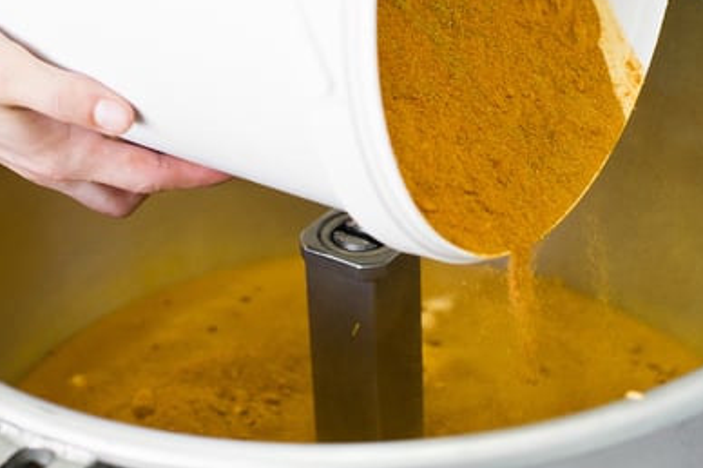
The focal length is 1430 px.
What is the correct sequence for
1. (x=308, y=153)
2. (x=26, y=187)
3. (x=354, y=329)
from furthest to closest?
1. (x=26, y=187)
2. (x=354, y=329)
3. (x=308, y=153)

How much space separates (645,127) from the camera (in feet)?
4.15

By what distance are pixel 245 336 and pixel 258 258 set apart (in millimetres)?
107

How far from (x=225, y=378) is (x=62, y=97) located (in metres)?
0.51

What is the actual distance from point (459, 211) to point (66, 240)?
531 millimetres

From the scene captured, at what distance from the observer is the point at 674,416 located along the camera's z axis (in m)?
0.72

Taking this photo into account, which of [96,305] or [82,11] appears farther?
[96,305]

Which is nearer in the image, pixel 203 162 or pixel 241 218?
pixel 203 162

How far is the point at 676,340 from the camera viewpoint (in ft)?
4.31

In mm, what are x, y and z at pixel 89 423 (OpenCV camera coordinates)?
(-132, 95, 718)

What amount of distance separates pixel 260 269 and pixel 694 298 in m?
0.41

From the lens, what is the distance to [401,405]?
1055 mm

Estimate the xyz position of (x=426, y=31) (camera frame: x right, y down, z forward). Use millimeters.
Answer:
(44, -119, 841)

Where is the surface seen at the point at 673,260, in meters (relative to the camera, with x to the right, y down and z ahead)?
(0.29, 0.02, 1.30)

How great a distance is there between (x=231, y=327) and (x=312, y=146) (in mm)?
603

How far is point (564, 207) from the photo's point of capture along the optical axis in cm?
94

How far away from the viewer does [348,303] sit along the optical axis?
3.24 ft

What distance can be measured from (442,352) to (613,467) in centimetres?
56

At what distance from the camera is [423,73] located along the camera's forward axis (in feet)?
2.73

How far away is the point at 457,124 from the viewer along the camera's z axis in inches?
33.6

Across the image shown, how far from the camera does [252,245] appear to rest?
4.60 ft

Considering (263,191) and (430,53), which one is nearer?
(430,53)

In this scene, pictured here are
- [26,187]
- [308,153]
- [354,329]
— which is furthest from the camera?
[26,187]
